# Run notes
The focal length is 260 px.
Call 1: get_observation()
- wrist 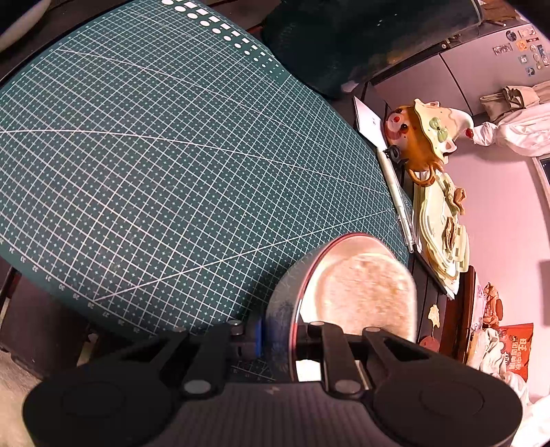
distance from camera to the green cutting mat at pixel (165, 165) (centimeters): 16.6
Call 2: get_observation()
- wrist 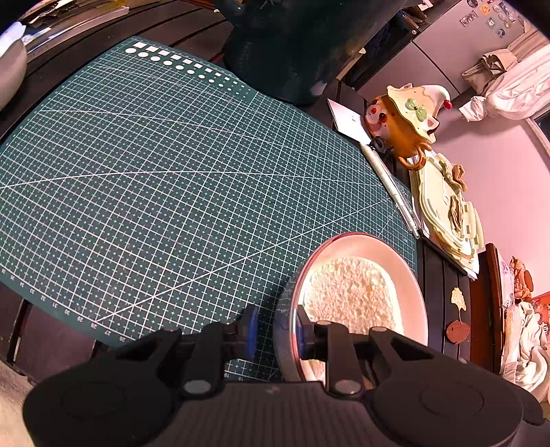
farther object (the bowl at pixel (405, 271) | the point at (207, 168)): point at (207, 168)
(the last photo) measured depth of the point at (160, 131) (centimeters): 18.6
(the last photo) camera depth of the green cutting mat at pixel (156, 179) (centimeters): 17.3
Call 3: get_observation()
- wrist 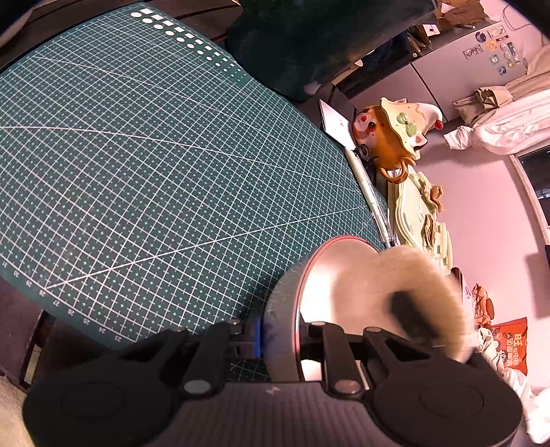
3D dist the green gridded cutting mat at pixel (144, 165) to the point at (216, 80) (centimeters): 11.3
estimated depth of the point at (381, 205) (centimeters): 29.7
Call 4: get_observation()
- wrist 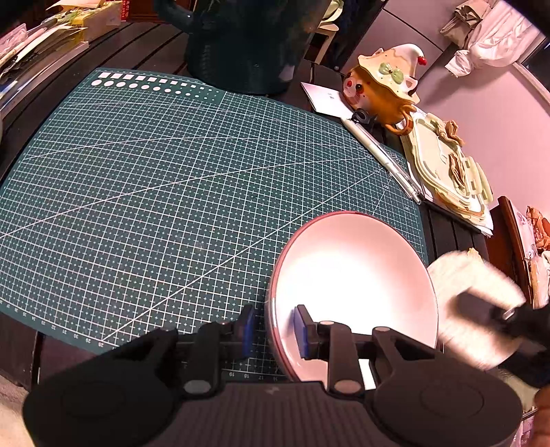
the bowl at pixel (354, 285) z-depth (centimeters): 15.9
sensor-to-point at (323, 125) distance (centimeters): 28.8
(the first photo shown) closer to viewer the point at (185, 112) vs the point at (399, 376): point at (399, 376)
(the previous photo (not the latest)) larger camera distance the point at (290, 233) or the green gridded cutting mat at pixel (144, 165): point at (290, 233)
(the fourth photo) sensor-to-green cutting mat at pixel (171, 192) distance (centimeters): 18.7
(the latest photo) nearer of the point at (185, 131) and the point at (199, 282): point at (199, 282)
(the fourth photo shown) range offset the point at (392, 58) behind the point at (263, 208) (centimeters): 4.2
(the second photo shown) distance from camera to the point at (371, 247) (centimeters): 16.6
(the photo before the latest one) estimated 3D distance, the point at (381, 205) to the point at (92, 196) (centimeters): 30.2
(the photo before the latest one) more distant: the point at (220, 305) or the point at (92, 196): point at (220, 305)
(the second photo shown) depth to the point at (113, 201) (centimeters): 15.2
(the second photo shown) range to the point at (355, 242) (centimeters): 15.9
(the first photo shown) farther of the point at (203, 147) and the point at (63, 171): point at (203, 147)
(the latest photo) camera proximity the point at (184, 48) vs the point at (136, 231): point at (136, 231)
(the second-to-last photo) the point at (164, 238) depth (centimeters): 12.4
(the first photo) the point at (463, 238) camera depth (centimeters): 38.9
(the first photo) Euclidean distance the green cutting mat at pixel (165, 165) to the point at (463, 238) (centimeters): 49.2
